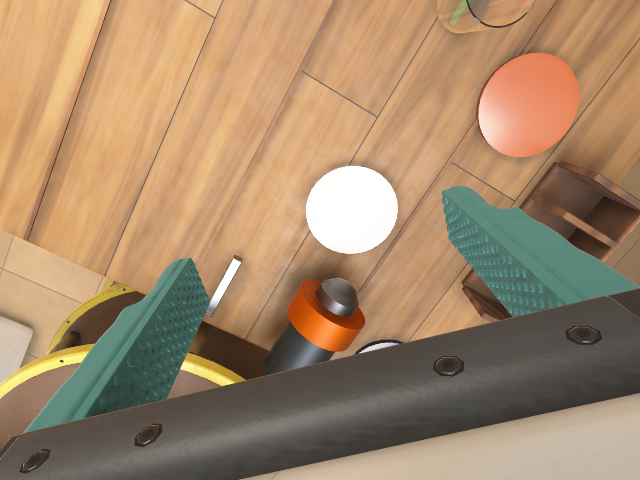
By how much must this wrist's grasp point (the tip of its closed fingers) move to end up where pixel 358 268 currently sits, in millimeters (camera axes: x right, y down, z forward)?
(65, 44, 524)

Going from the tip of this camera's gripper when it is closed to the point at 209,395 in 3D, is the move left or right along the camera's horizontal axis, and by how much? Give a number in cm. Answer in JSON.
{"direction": "left", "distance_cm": 2.0}

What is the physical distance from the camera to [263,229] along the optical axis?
0.681 meters

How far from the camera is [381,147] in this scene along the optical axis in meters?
0.636

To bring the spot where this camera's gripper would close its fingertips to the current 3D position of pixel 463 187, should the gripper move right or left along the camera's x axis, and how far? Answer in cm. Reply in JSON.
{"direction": "right", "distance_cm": 5.8}

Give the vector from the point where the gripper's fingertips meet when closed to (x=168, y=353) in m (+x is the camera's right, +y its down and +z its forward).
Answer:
(-0.052, 0.035, -0.041)

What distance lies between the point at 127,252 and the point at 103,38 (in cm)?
31.8

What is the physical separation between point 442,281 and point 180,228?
17.50 inches

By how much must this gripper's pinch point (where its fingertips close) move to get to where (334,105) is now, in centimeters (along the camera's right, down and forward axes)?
(2.1, -19.9, 42.6)

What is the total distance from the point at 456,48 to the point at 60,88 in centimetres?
55.9

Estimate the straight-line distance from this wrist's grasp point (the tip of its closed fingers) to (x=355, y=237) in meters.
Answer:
0.493

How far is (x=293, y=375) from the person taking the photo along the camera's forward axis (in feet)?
0.243

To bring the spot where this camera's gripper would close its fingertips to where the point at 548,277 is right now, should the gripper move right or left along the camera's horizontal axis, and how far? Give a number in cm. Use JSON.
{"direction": "right", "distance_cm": 5.4}

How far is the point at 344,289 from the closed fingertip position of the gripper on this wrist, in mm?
452

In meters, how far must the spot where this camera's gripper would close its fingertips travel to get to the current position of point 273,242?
0.509

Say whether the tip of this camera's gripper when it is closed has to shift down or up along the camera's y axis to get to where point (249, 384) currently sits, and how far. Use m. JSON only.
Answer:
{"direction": "down", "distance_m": 0.022}

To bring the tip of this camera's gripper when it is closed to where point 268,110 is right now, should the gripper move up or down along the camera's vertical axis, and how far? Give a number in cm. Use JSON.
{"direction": "up", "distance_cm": 19.2}

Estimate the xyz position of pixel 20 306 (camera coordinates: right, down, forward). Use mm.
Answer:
(-1140, 253, 1606)

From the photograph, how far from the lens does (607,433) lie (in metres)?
0.048

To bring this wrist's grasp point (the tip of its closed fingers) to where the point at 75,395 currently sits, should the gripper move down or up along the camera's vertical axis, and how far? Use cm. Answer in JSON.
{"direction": "down", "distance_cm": 3.5}
